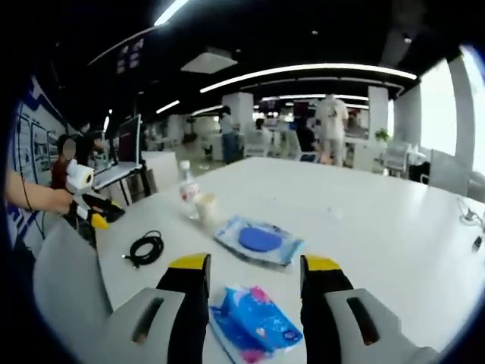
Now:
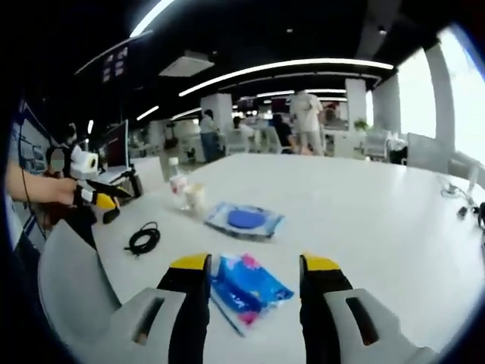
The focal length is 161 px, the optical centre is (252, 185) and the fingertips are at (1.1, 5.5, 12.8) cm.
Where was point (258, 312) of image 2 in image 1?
[263, 351]
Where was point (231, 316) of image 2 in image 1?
[233, 352]
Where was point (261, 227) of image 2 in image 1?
[276, 252]
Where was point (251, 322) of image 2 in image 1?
[255, 361]
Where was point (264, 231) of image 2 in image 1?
[278, 258]
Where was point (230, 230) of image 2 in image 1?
[241, 252]
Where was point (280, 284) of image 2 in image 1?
[289, 323]
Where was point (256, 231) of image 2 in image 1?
[270, 257]
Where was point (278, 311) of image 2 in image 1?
[285, 356]
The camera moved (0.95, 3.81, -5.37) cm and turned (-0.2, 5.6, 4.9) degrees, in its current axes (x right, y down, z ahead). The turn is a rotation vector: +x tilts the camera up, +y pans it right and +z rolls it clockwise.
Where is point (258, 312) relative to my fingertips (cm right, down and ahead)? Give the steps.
Same point in image 1: (263, 351)
Lens distortion: too large to triangulate
Depth by eye ≈ 17.6 cm
Right of the camera ≈ 0.8 cm
Down from the camera ≈ 18.0 cm
Offset = (right, down, depth) − fingertips = (0.8, 18.0, 17.6) − (1.1, 5.5, 12.8) = (-0.3, 12.5, 4.8) cm
Would the fingertips close on that exact spot? no
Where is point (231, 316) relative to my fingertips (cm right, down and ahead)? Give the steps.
Same point in image 1: (233, 352)
Lens distortion: too large to triangulate
Depth by eye ≈ 18.0 cm
Right of the camera ≈ -3.1 cm
Down from the camera ≈ 19.7 cm
Offset = (right, down, depth) − fingertips = (-3.1, 19.7, 18.0) − (1.1, 5.5, 12.8) = (-4.2, 14.2, 5.2) cm
Would the fingertips close on that exact spot? no
